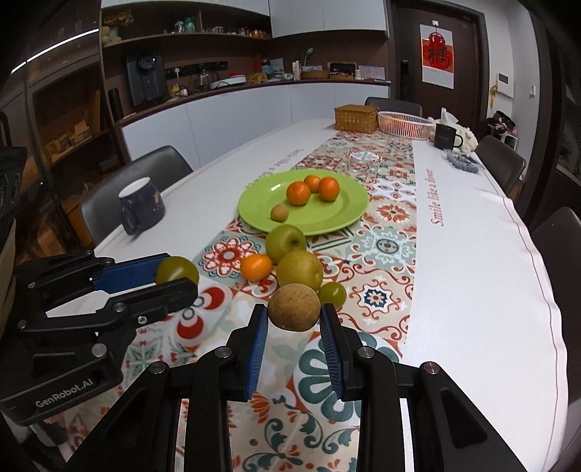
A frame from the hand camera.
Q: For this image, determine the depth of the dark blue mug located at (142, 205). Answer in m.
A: 0.356 metres
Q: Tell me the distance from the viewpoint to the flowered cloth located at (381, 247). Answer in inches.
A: 11.6 inches
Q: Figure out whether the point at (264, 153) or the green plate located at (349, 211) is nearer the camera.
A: The green plate located at (349, 211)
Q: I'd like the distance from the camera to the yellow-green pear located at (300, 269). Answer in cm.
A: 22.0 centimetres
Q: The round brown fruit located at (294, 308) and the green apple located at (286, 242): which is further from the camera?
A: The green apple
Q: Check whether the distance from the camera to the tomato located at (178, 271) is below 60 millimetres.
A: No
